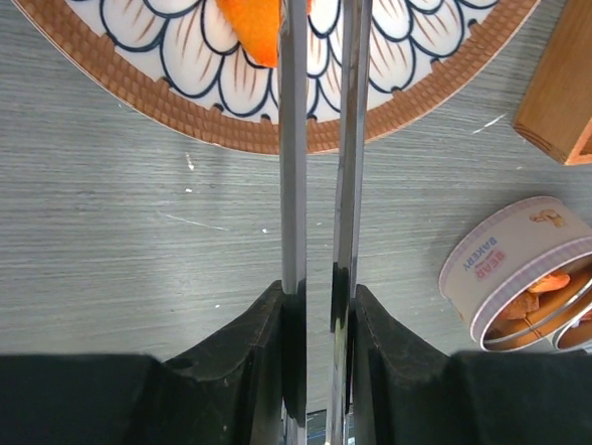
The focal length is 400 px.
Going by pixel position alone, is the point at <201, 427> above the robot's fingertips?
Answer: No.
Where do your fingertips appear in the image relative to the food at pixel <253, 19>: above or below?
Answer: Below.
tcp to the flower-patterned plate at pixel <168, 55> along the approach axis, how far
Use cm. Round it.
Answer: 6 centimetres.
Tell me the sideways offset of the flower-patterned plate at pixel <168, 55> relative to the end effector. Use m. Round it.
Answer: 0.05 metres to the left.
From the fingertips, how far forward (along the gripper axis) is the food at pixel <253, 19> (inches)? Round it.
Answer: 3 inches.
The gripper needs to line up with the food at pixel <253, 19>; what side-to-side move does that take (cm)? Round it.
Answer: 2 centimetres to the left.
